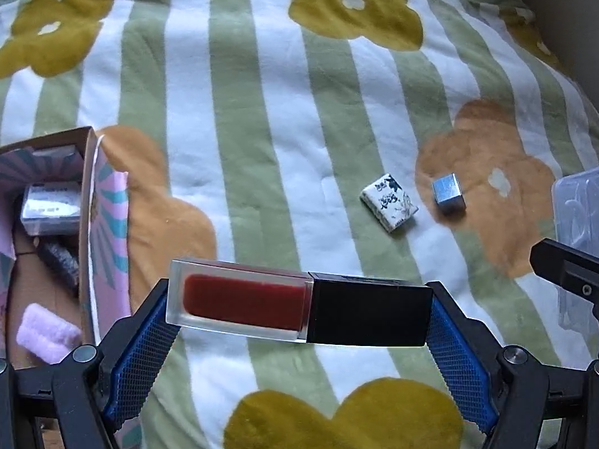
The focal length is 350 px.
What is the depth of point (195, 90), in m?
0.46
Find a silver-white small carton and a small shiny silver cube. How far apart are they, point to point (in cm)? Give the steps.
Silver-white small carton: at (52, 206), depth ≈ 32.1 cm
Small shiny silver cube: at (449, 196), depth ≈ 42.4 cm
Difference across the image ≈ 47.6 cm
Depth difference = 42.4 - 32.1 = 10.3 cm
Distance = sqrt(difference across the image^2 + depth difference^2) = sqrt(47.6^2 + 10.3^2) = 48.7 cm
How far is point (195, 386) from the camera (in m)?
0.31
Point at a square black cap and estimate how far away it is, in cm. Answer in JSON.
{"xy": [369, 310], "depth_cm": 10.4}
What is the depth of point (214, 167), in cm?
43.0
